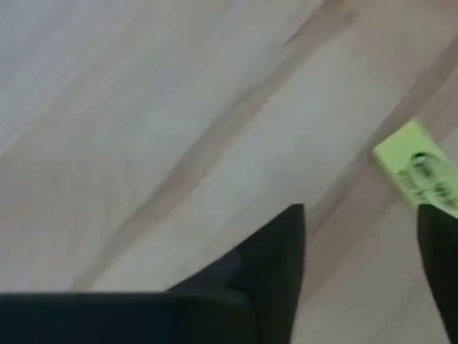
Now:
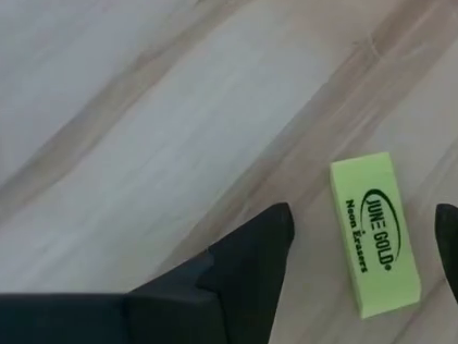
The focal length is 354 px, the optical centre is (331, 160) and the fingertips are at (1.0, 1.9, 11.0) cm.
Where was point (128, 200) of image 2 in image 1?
[239, 213]
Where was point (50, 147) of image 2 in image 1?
[174, 176]
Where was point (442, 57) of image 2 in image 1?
out of view
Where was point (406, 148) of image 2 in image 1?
out of view
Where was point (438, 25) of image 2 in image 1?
out of view
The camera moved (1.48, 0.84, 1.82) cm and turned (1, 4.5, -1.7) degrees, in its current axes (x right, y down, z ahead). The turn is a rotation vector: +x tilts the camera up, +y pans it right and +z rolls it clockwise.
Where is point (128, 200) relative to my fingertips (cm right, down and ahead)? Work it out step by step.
Same point in image 1: (239, 213)
Lens distortion: small
Corrected for the turn = (239, 213) rotated by (-1, -4.5, 1.7) degrees = (207, 217)
Shift in x = 207 - 128 = 79 px
Pixels from centre = 207 - 331 = -124 px
Depth = (focal length · move right - pixels from centre · move ahead) / shift = (354 · 1.48 - (-124) · 1.82) / 79 = (523.92 - (-225.68)) / 79 = 749.6 / 79 = 9.5 cm
Right of the camera = (x - centre x) · depth / focal length = (128 - 331) · 9.5 / 354 = -5.4 cm
Down from the camera = (y - centre y) · depth / focal length = (200 - 160) · 9.5 / 354 = 1.1 cm
Offset = (right, down, depth) - fingertips = (-5.4, 1.1, 9.5) - (1.0, 1.9, 11.0) = (-6.4, -0.8, -1.5) cm
Between the fingers? no
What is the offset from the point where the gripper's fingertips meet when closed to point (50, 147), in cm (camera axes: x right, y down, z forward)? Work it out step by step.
Same point in image 1: (174, 176)
Lens distortion: small
Corrected for the turn = (174, 176) rotated by (-1, -4.5, 1.7) degrees = (139, 178)
Shift in x = 139 - 50 = 89 px
Pixels from centre = 139 - 331 = -192 px
Depth = (focal length · move right - pixels from centre · move ahead) / shift = (354 · 1.48 - (-192) · 1.82) / 89 = (523.92 - (-349.44)) / 89 = 873.36 / 89 = 9.8 cm
Right of the camera = (x - centre x) · depth / focal length = (50 - 331) · 9.8 / 354 = -7.8 cm
Down from the camera = (y - centre y) · depth / focal length = (147 - 160) · 9.8 / 354 = -0.4 cm
Offset = (right, down, depth) - fingertips = (-7.8, -0.4, 9.8) - (1.0, 1.9, 11.0) = (-8.8, -2.3, -1.2) cm
Between the fingers? no
